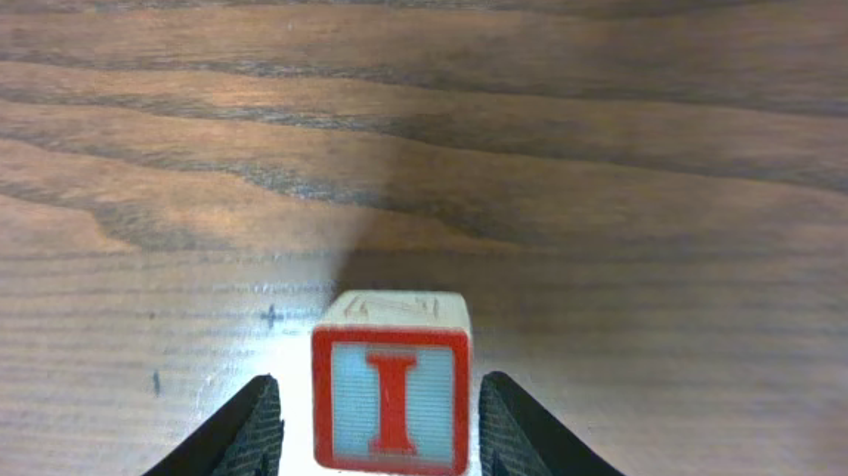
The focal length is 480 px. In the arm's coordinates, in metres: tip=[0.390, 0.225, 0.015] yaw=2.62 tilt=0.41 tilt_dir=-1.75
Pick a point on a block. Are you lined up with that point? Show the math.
Block: at (393, 343)
Going straight down, the gripper lands at: (372, 412)
Offset right in the image ≈ 0.005 m
Offset up in the image ≈ 0.016 m
Image right, in the arm's axes = (cos(yaw), sin(yaw)) = (cos(2.62), sin(2.62)) = (-0.867, 0.498)
Image up, in the arm's axes = (-sin(yaw), cos(yaw)) = (-0.498, -0.867)
Move = offset right × image right + offset up × image up = 0.005 × (-0.867, 0.498) + 0.016 × (-0.498, -0.867) = (-0.012, -0.011) m
Goal = tip + move = (0.390, 0.225) + (-0.012, -0.011) = (0.378, 0.214) m
Length of the move = √((-0.012)² + (-0.011)²) = 0.016 m
Lined up (within 0.02 m)? 0.016 < 0.02, so yes
